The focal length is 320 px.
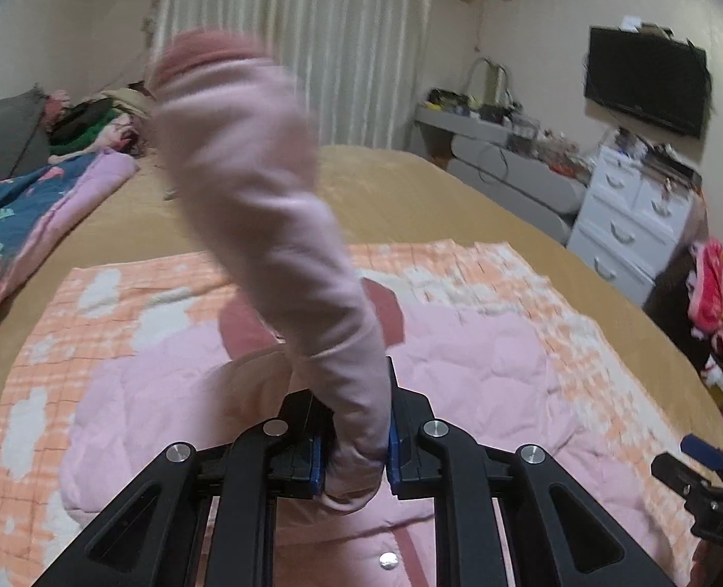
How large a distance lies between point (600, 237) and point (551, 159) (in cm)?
67.3

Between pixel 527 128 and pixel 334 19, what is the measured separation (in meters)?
1.697

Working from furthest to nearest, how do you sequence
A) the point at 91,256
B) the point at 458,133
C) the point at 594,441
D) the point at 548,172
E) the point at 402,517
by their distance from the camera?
1. the point at 458,133
2. the point at 548,172
3. the point at 91,256
4. the point at 594,441
5. the point at 402,517

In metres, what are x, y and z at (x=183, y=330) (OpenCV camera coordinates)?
(-0.226, 0.047, 0.358)

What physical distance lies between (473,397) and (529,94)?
2.371 meters

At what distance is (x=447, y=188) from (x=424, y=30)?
2127 mm

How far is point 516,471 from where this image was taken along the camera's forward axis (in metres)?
0.061

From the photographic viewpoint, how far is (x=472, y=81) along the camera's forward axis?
2273 mm

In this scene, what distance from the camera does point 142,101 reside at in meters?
1.437

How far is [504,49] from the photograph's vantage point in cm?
179.3

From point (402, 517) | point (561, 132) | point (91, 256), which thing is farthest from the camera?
point (561, 132)

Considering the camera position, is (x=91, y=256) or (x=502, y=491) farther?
(x=91, y=256)

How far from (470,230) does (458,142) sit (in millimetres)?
1643

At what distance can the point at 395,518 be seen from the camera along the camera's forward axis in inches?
7.86

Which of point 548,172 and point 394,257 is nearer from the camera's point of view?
point 394,257

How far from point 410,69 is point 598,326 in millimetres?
2643

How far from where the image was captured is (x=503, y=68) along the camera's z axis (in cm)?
187.4

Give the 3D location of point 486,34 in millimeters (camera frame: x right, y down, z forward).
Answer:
(1103, -2249, 1906)

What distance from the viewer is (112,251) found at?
0.533 meters

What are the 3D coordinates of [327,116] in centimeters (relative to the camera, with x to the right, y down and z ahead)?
(-27.8, -146.2, 231.5)

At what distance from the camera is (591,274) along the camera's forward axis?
0.646 metres

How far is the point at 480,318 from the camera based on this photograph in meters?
0.390

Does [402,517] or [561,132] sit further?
[561,132]
